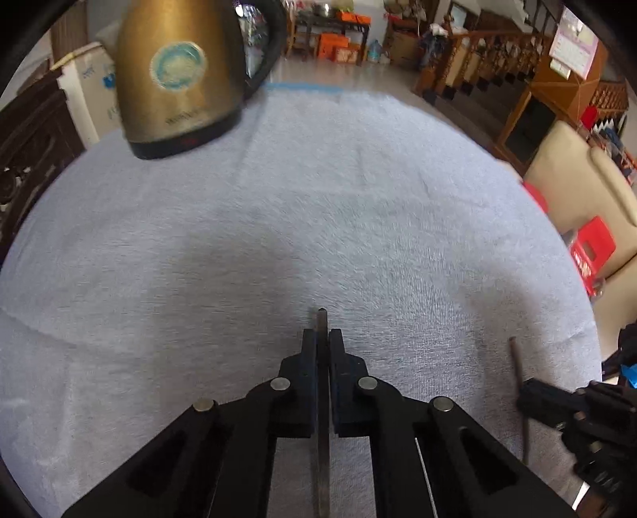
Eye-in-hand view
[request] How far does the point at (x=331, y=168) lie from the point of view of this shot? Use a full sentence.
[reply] The distance from the camera to the point at (x=331, y=168) comes out to 0.209 metres.
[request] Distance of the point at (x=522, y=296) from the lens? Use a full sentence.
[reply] The depth of the point at (x=522, y=296) is 0.168 metres.
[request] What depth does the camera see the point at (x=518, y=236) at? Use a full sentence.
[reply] Looking through the camera, the point at (x=518, y=236) is about 0.207 metres away.
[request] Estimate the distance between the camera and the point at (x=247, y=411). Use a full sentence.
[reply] The point at (x=247, y=411) is at a depth of 0.062 metres.
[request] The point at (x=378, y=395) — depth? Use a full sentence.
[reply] From where the picture was taken, the point at (x=378, y=395) is about 0.070 metres away.
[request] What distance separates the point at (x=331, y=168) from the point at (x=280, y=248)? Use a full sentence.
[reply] In the real scene, the point at (x=331, y=168) and the point at (x=280, y=248) are separated by 0.099 metres, point to point.
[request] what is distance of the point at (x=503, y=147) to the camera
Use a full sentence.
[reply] Measured from the camera, the point at (x=503, y=147) is 1.368 metres away.
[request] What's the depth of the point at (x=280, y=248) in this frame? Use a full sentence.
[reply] The camera is separated from the point at (x=280, y=248) by 0.162 metres.
